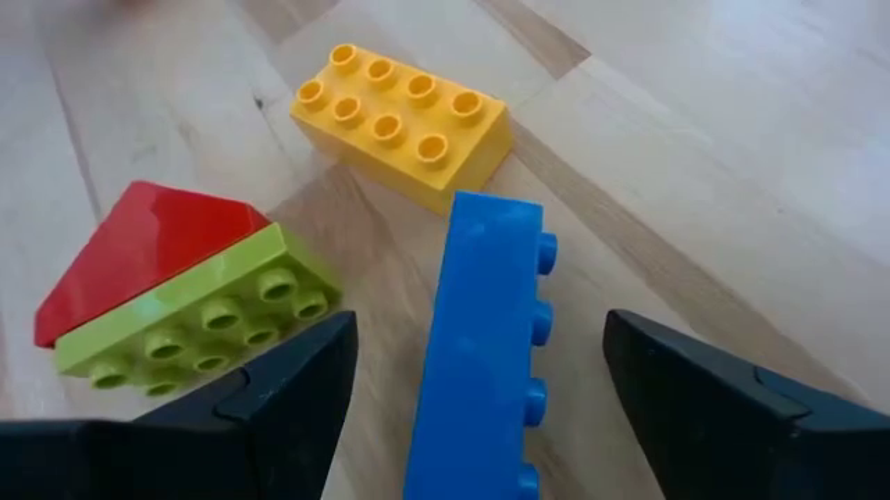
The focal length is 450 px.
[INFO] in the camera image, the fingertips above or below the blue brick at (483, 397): above
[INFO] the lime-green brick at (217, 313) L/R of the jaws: left
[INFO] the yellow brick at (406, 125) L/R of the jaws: left
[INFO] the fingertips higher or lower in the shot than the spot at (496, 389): higher
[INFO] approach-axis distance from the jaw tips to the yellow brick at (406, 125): 3.4 cm
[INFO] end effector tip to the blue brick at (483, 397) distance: 2.8 cm
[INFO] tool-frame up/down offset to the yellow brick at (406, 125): up: 4.6 cm
